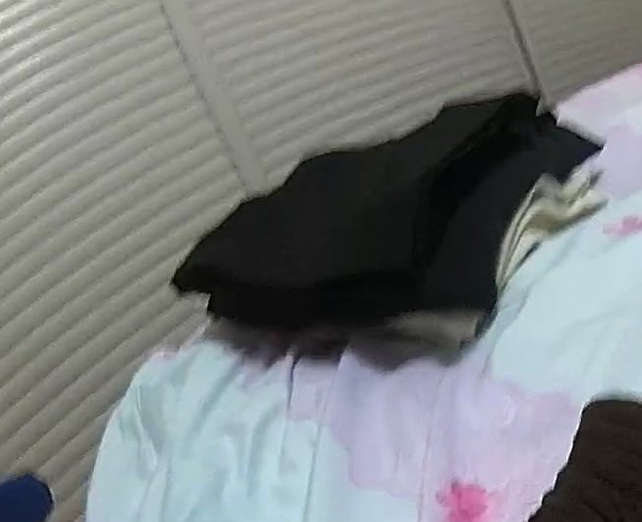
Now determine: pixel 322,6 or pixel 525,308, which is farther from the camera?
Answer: pixel 322,6
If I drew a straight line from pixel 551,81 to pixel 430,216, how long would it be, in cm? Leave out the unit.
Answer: 151
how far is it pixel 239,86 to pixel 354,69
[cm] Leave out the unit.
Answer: 29
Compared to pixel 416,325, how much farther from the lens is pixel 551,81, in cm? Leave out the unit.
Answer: 126
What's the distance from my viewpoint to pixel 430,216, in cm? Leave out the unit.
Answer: 38
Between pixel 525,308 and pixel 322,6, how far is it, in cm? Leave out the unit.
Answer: 115
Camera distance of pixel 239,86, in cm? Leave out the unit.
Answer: 123
